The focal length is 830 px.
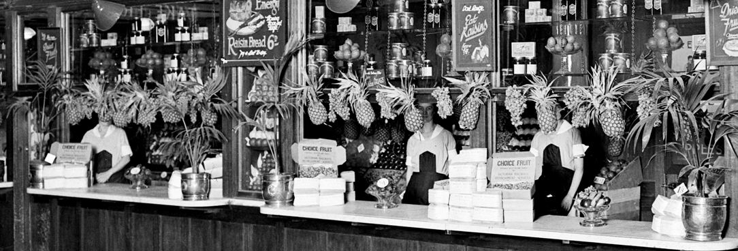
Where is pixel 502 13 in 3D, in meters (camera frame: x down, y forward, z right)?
(-0.76, 5.70, 0.91)

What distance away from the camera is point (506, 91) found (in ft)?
17.9

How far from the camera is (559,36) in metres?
5.87

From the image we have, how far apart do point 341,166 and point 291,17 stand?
1.80 meters

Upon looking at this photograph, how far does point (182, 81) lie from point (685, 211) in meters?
4.12

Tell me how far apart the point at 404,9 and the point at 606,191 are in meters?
2.01

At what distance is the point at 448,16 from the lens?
6117 mm

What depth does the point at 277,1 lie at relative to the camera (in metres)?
6.36

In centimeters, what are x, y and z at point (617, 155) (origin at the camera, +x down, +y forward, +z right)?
(25, 691, 207)

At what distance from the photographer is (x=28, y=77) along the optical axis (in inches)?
310

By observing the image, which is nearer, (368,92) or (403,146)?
(368,92)

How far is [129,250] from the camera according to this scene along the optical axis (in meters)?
6.96

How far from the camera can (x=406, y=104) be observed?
589 cm

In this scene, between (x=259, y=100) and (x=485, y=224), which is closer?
(x=485, y=224)

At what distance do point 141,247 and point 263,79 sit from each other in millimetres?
1803

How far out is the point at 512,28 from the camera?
5723 mm

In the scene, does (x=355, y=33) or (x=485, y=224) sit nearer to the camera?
(x=485, y=224)

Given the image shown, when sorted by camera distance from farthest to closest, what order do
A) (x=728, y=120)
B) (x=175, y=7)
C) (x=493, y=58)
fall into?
(x=175, y=7)
(x=493, y=58)
(x=728, y=120)

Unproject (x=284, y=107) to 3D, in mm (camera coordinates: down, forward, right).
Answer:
(-137, 6305, -644)

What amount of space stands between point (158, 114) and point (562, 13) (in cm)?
410

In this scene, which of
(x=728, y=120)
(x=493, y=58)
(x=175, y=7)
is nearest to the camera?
(x=728, y=120)

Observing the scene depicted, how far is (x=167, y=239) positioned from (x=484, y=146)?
2761 millimetres

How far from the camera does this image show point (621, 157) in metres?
7.12
